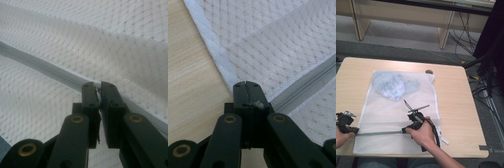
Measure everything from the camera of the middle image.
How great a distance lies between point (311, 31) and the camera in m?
0.137

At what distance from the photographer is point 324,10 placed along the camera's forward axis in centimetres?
14.4

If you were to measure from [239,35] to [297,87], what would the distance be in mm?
63

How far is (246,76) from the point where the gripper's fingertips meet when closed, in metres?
0.014

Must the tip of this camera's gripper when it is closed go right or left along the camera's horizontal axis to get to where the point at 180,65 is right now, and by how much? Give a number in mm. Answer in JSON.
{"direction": "left", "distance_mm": 47}

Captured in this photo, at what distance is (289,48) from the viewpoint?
0.130 meters

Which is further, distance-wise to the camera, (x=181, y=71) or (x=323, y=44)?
(x=323, y=44)

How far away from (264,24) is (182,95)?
3.38 inches

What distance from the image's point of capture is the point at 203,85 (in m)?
0.106

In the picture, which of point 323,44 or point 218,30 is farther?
point 323,44

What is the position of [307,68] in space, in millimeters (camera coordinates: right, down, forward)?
(45, -13, 131)

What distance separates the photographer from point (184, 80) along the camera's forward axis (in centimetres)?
10.3

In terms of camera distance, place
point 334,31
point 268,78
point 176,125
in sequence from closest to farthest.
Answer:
point 176,125, point 268,78, point 334,31

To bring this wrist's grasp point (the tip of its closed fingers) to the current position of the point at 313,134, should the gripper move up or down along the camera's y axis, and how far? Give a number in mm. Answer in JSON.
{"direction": "down", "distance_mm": 29}

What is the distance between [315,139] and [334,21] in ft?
0.343

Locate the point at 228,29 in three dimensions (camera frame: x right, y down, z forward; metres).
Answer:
(-0.019, -0.043, 0.119)

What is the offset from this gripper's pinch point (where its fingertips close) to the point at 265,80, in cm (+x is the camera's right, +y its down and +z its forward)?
(1.5, -1.0, 0.6)

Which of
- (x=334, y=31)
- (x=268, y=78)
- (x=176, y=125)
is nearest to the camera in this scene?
(x=176, y=125)

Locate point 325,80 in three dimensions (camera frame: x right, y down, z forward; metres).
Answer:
(0.060, -0.003, 0.134)

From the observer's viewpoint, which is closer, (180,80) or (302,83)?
(180,80)

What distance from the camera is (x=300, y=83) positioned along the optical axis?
127 mm

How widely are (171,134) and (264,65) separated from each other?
0.277 ft

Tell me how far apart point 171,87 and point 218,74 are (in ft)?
0.110

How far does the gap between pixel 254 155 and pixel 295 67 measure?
2.93 inches

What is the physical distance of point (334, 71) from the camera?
137 mm

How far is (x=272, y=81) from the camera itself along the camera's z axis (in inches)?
4.74

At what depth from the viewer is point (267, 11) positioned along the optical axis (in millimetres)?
129
